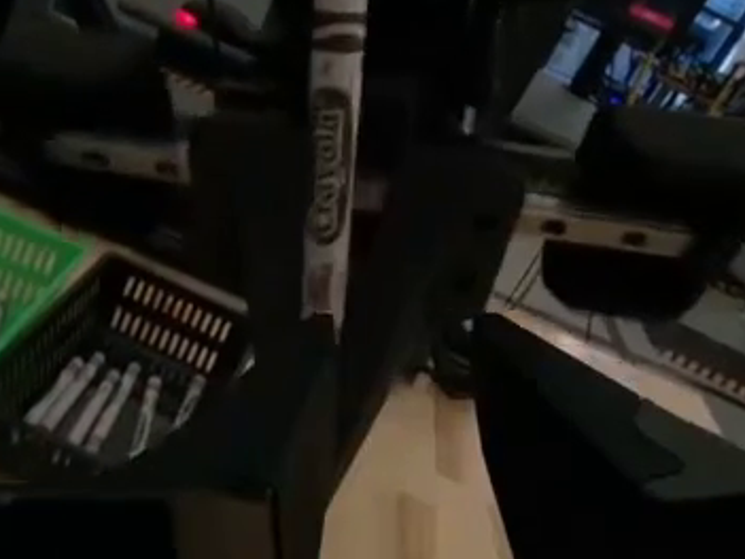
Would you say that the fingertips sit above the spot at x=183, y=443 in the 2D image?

Yes

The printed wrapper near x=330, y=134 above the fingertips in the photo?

Yes

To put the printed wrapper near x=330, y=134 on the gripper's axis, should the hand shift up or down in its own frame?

Up

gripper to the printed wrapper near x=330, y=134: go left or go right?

Left

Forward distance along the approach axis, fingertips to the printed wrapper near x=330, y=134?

~20 millimetres

